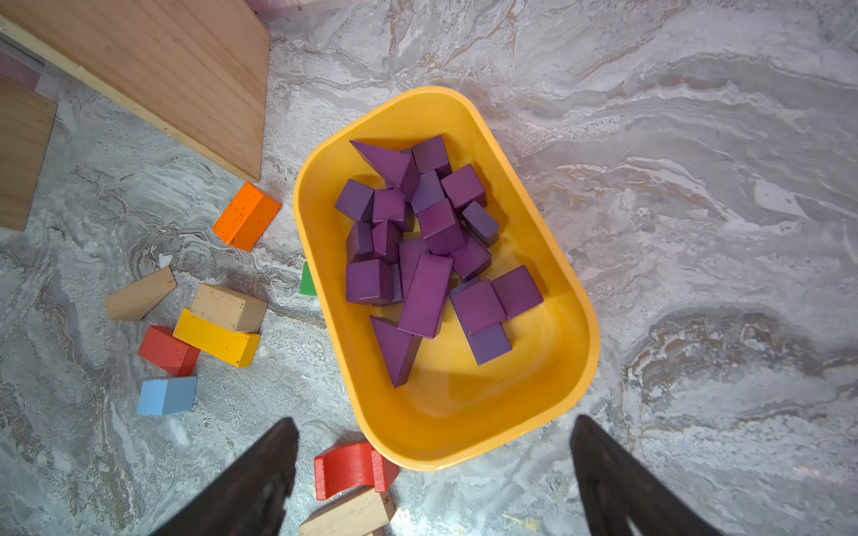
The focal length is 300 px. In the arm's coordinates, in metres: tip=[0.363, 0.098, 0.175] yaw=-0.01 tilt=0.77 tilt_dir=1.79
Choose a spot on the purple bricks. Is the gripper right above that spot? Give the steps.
Purple bricks: at (425, 241)
Going straight down, the gripper lands at: (472, 387)
Error right in the picture ≈ -0.030 m
Error up in the picture ≈ 0.104 m
Picture right, in the arm's axes = (cos(yaw), sin(yaw)) = (cos(-0.01), sin(-0.01)) = (1.000, -0.010)
Picture up, in the arm's axes = (-sin(yaw), cos(yaw)) = (0.010, 1.000)
Move = error right × picture right + error up × picture up = -0.030 × (1.000, -0.010) + 0.104 × (0.010, 1.000) = (-0.029, 0.104) m
Target = tip + move = (0.363, 0.098) + (-0.029, 0.104) = (0.334, 0.202) m
Distance to move = √((-0.029)² + 0.104²) = 0.108 m
Lined up (within 0.02 m)? 0.108 ≥ 0.02, so no
